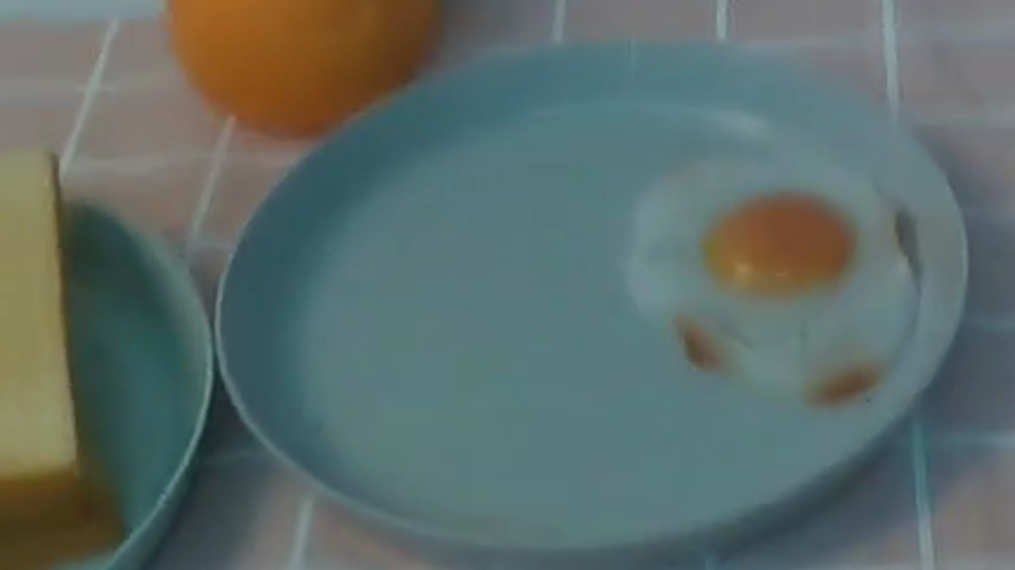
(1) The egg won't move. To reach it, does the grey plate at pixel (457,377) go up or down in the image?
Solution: up
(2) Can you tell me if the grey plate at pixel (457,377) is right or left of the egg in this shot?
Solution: left
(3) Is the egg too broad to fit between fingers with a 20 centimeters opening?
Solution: no
